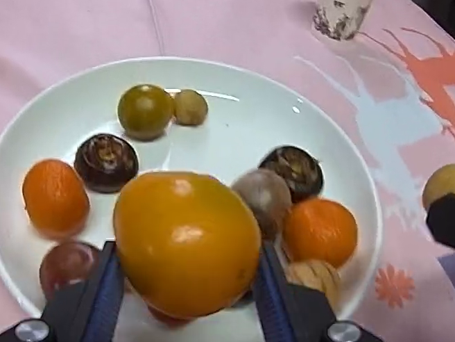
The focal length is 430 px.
The camera is separated from the orange-yellow tomato by 9.7 centimeters.
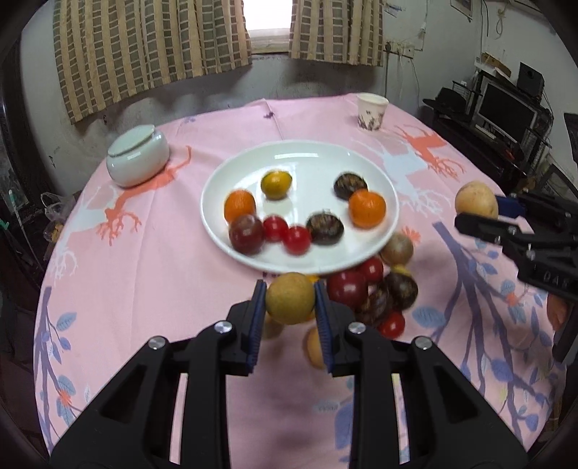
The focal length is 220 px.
The camera is separated from the white jar at (139, 153) by 31.3 centimeters.
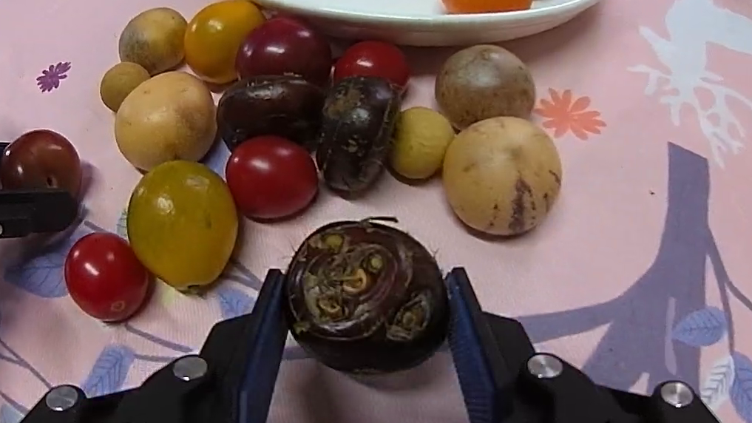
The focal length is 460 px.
The camera is separated from the dark wrinkled fruit at (365, 289) by 10.5 centimeters.
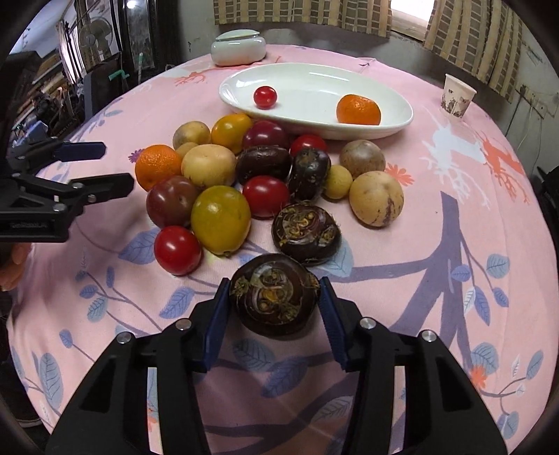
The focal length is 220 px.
The camera is separated from the large orange at (158, 163) by 14.5 centimeters.
